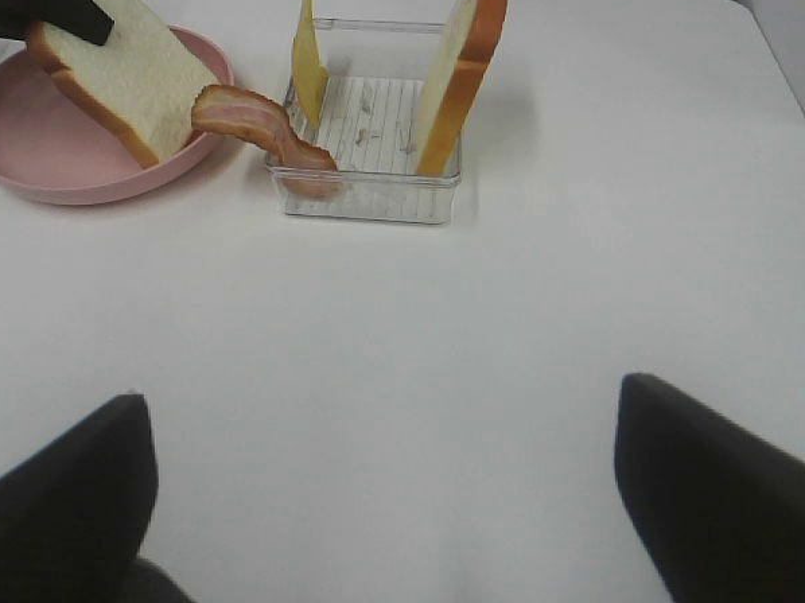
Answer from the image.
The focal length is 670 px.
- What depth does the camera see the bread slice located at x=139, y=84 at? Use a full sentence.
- The bread slice located at x=139, y=84 sits 49.1 centimeters from the camera.
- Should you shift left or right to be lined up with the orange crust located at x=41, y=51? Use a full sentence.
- To grasp the orange crust located at x=41, y=51, the jaws have to slide left.
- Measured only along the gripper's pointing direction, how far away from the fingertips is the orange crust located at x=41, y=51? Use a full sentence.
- The approach depth from the fingertips to the orange crust located at x=41, y=51 is about 35.7 centimeters.
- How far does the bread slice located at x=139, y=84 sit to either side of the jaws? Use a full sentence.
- Seen from the wrist camera, the bread slice located at x=139, y=84 is offset from the fingertips by 16.2 centimeters to the left.
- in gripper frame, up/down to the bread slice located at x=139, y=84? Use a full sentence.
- In the gripper's frame, the bread slice located at x=139, y=84 sits relative to its pointing line, up or down, at 1.3 centimeters up.
